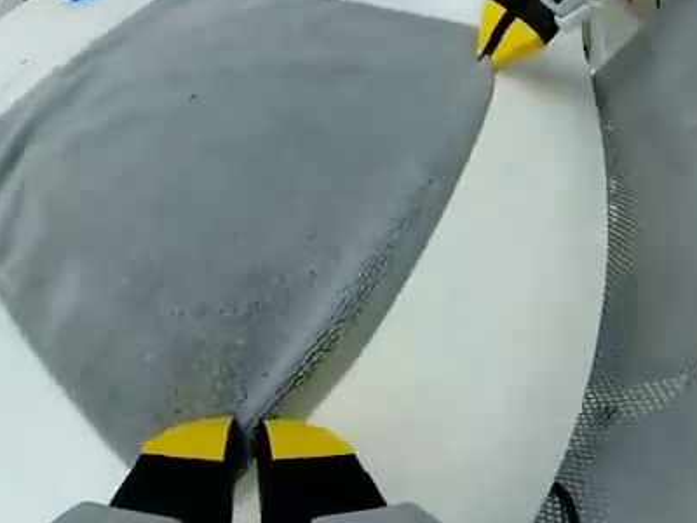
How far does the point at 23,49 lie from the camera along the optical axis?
0.989ft

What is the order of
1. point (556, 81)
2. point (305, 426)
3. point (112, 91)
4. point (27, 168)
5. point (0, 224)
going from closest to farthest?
point (305, 426)
point (0, 224)
point (27, 168)
point (112, 91)
point (556, 81)

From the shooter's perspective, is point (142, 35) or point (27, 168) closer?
point (27, 168)

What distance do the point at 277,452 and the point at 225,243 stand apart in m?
0.094

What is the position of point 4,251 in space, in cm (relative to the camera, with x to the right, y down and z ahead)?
(-19.1, -0.4, 14.2)

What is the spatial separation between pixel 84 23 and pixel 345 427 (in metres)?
0.528

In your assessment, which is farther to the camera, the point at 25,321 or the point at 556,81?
the point at 556,81

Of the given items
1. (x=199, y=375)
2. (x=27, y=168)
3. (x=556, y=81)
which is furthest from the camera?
(x=556, y=81)

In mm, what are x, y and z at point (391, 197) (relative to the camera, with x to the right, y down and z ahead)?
(20, -29, 167)

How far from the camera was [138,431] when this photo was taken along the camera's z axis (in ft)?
0.359

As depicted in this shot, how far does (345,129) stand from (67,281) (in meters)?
0.161

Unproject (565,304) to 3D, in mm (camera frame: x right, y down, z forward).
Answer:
(102, 20, 149)

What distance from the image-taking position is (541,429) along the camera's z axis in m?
0.123

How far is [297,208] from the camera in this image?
0.529ft

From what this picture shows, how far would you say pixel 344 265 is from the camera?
5.83 inches

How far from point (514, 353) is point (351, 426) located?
72 millimetres

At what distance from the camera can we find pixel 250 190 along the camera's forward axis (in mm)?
165

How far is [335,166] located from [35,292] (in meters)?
0.163

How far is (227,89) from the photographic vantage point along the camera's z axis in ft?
0.675

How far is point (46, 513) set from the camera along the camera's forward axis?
88 mm

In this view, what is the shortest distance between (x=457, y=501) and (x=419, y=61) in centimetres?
25.0

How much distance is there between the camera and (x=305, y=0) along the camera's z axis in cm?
27.6

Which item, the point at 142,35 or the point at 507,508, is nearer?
the point at 507,508
